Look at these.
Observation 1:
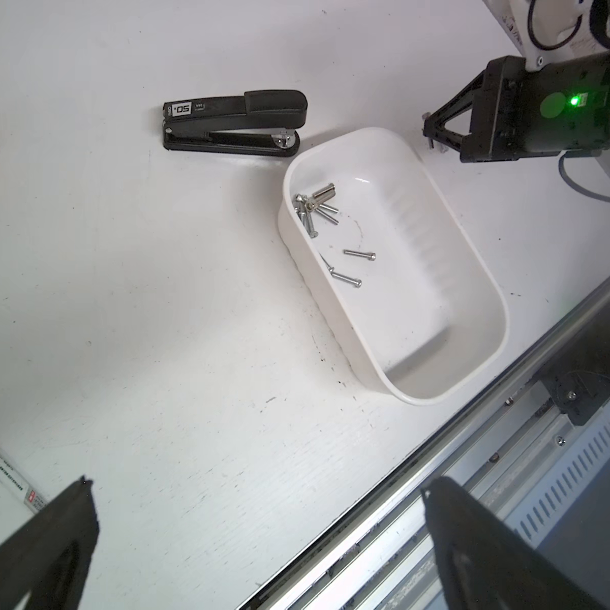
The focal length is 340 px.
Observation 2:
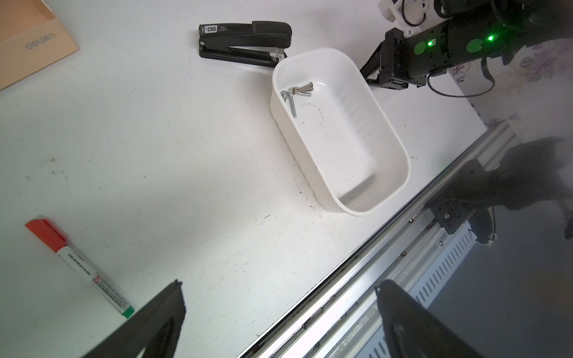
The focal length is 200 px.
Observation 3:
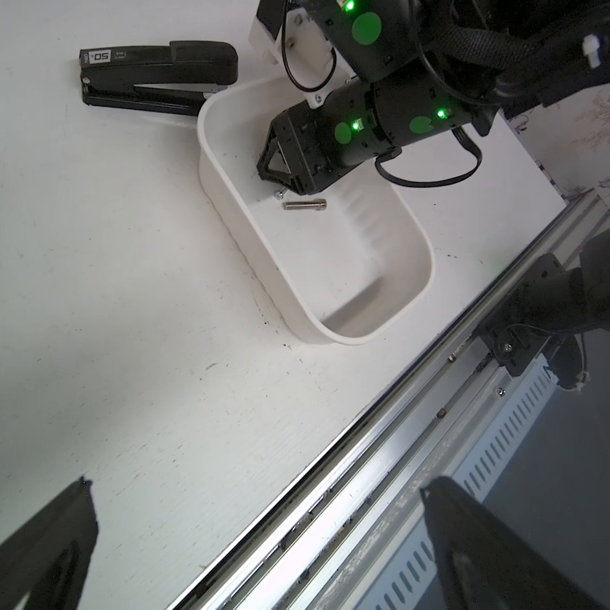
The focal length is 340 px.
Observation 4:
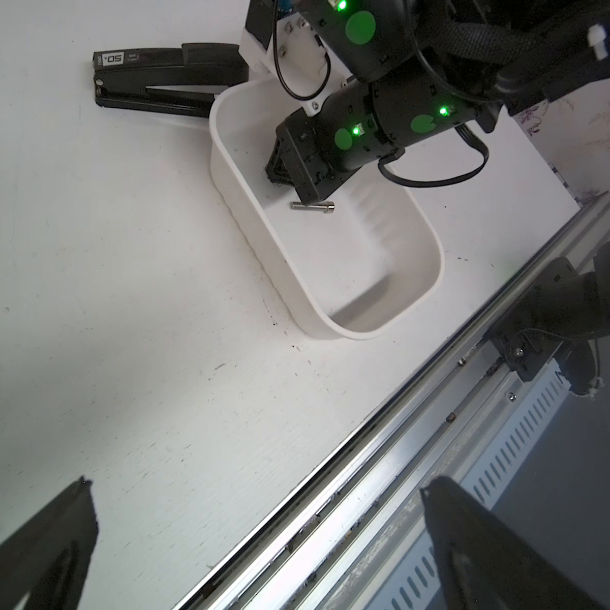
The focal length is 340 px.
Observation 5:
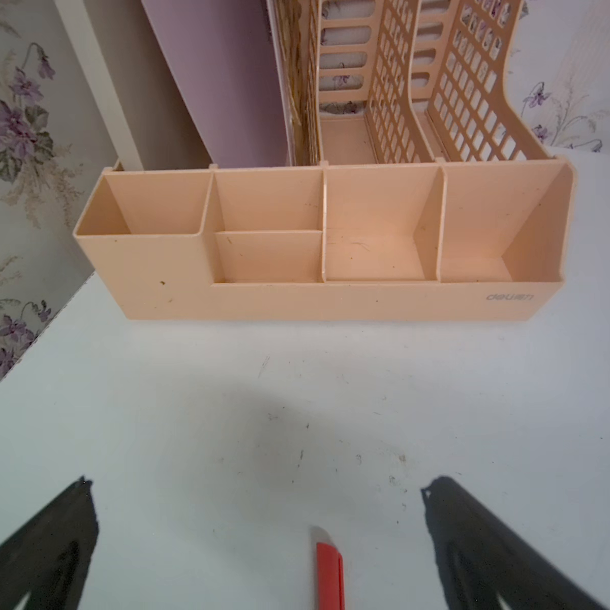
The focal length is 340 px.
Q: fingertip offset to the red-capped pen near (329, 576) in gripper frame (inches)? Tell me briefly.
Approximately 1.3 inches right, 4.5 inches down and 1.5 inches forward.
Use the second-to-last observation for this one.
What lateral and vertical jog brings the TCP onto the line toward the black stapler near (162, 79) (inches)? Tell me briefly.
Approximately 3.9 inches left and 4.6 inches up.
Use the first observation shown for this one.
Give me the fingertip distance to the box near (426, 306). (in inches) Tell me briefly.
Close to 13.7 inches.
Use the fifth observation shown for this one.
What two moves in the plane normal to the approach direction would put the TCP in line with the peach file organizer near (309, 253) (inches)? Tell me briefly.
1.3 inches right and 0.1 inches up should do it.
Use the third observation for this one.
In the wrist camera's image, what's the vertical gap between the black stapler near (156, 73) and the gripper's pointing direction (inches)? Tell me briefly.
Shift 4.8 inches up to line up.
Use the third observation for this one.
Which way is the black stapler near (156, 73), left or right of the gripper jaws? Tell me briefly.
From what I can see, left.
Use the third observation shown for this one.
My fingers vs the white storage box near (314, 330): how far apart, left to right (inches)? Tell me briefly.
About 1.7 inches right, I think.
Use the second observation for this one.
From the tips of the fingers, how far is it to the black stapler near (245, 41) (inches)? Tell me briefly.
13.6 inches in a straight line.
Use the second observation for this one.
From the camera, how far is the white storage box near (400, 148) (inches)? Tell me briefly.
Depth: 12.8 inches.
